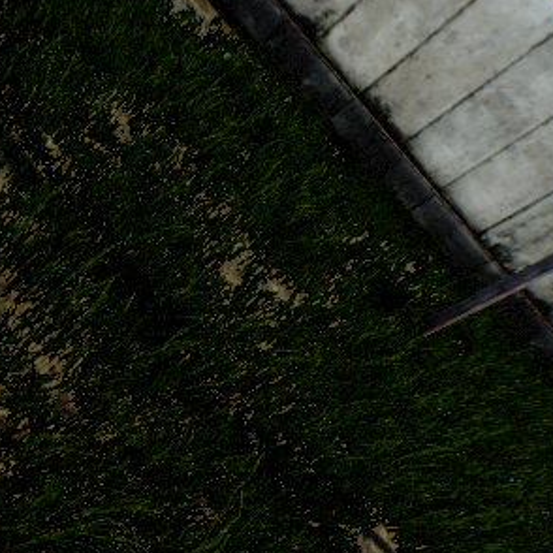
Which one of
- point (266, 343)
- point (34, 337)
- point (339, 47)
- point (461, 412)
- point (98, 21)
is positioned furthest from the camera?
point (339, 47)

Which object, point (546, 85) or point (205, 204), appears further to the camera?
point (546, 85)

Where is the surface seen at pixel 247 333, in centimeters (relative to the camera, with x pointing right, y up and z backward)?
(-31, -56, -575)

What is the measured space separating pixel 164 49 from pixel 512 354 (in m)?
8.60

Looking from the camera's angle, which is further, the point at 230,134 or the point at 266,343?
the point at 230,134

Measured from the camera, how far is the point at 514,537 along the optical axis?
8053 mm

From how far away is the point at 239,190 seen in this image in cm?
704

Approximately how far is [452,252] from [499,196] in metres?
1.35

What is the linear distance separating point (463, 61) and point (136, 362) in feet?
29.4

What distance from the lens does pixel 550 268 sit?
8.16 meters

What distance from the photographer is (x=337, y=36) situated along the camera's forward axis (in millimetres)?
11118

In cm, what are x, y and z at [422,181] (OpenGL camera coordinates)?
(259, 173, -1234)

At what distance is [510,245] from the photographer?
42.4 ft

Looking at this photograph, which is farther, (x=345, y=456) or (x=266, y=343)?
(x=266, y=343)

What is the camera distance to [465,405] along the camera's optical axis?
8.52 m

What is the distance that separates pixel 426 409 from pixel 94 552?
595 cm

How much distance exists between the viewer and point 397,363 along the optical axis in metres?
7.53

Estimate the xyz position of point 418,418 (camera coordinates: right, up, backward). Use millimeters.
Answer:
(1576, -1678, -7361)

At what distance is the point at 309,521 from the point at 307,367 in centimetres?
160

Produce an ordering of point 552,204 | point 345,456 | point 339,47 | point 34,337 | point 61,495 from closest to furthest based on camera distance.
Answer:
point 61,495 < point 34,337 < point 345,456 < point 339,47 < point 552,204

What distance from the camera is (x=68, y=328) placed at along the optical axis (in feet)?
12.4

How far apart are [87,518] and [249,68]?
311 inches

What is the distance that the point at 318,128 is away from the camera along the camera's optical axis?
1130 cm
